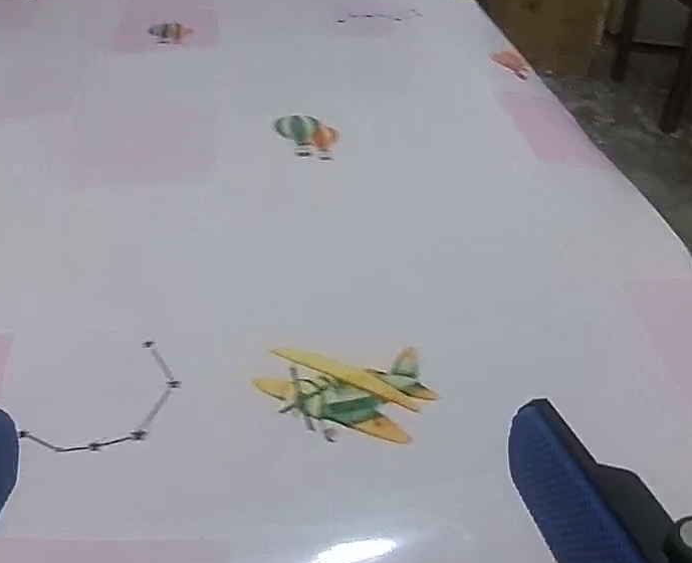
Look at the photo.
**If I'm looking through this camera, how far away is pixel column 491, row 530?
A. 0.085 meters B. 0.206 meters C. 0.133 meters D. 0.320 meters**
B

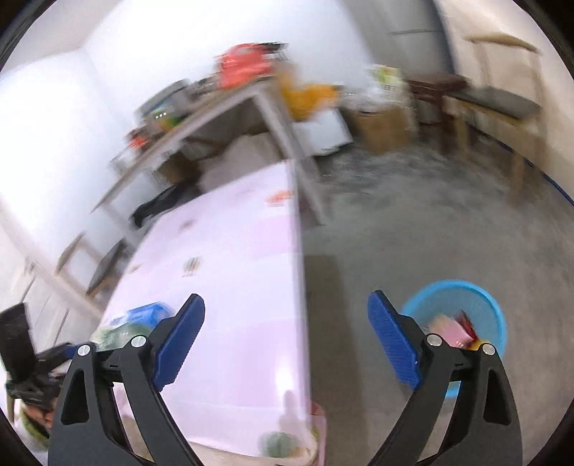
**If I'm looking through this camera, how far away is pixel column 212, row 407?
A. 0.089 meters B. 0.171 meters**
B

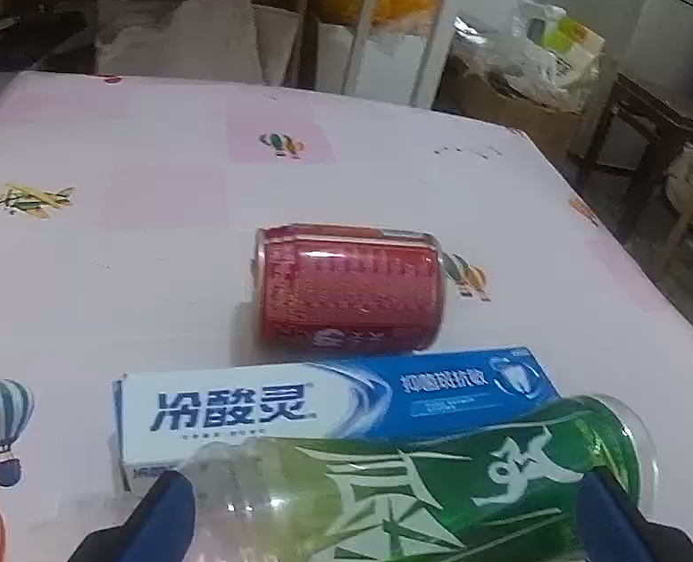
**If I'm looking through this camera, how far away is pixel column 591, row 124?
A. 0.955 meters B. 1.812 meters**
B

